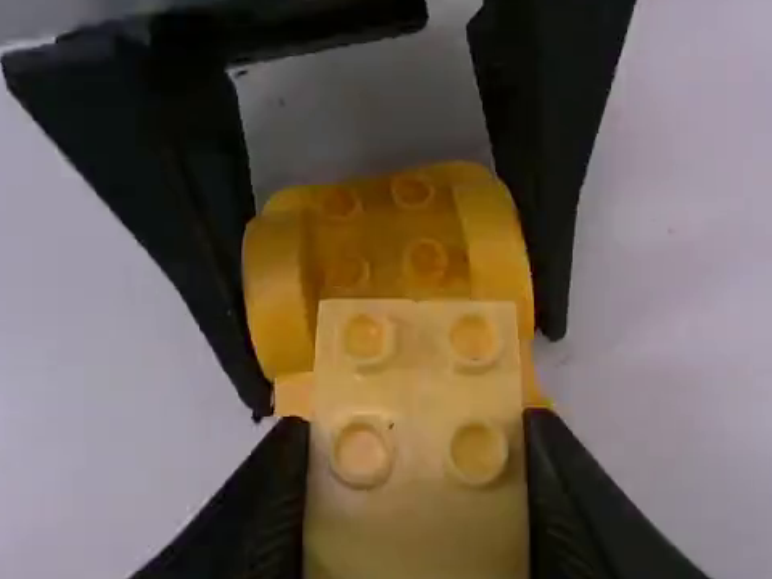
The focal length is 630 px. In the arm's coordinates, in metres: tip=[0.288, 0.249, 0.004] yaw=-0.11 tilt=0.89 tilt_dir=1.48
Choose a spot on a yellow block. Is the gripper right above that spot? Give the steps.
Yellow block: at (415, 512)
Spot straight below the gripper: (424, 449)
Gap right in the picture ≈ -0.001 m
Gap up in the picture ≈ -0.008 m
Picture right, in the arm's axes = (cos(yaw), sin(yaw)) = (cos(-0.11), sin(-0.11)) = (0.994, -0.110)
Picture up, in the arm's axes = (-sin(yaw), cos(yaw)) = (0.110, 0.994)
Move = gap right · picture right + gap up · picture up = -0.001 · (0.994, -0.110) + (-0.008) · (0.110, 0.994) = (-0.002, -0.008) m
New position = tip + move = (0.288, 0.249) + (-0.002, -0.008) = (0.286, 0.241) m
Distance to move = √((-0.002)² + (-0.008)²) = 0.008 m
Lined up (within 0.02 m)? 0.008 < 0.02, so yes
